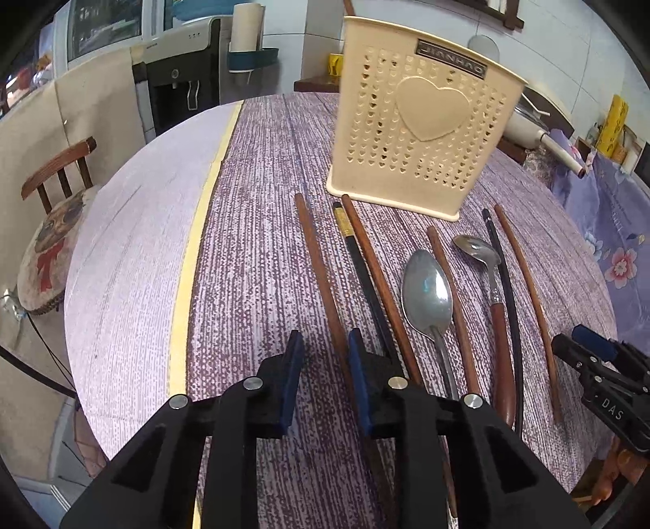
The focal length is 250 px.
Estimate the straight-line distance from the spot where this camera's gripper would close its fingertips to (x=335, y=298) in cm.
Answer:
2.9

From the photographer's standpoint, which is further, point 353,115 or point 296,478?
point 353,115

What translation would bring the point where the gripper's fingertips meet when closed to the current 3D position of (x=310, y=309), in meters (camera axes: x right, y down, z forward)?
(-0.009, -0.013, 0.014)

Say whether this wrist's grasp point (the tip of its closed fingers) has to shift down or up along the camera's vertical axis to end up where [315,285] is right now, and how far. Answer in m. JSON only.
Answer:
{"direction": "up", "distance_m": 0.027}

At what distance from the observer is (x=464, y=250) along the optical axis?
18.1 centimetres

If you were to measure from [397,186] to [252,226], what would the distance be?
12.5 cm

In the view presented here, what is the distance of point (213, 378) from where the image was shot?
0.367ft

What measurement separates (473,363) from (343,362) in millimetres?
81

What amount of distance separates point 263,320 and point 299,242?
65 mm

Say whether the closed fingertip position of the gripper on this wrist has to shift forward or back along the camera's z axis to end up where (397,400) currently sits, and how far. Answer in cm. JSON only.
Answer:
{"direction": "back", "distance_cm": 6.2}

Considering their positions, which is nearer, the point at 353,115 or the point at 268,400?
the point at 268,400

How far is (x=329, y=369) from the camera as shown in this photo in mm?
124

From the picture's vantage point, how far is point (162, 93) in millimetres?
541

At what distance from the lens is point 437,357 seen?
132 millimetres

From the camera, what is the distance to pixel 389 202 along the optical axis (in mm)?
213

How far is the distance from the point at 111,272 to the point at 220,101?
699mm

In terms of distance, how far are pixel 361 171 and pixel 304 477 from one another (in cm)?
21.3

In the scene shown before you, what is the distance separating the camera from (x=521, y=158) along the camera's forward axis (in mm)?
553

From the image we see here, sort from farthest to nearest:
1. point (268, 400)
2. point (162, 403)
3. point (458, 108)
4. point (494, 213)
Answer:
point (494, 213), point (458, 108), point (162, 403), point (268, 400)

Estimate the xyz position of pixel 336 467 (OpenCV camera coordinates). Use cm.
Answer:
(0.5, 9.2, 9.2)

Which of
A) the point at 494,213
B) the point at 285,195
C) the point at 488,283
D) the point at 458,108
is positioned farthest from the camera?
the point at 494,213

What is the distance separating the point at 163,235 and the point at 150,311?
0.069 meters

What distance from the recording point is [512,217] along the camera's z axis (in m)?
0.248

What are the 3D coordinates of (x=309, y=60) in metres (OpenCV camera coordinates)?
(-0.059, -0.761, 0.653)

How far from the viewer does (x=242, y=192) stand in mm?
205

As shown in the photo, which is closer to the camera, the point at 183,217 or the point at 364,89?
the point at 364,89

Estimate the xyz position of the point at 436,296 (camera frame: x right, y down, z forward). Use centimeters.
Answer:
(6.6, 1.4, 13.8)
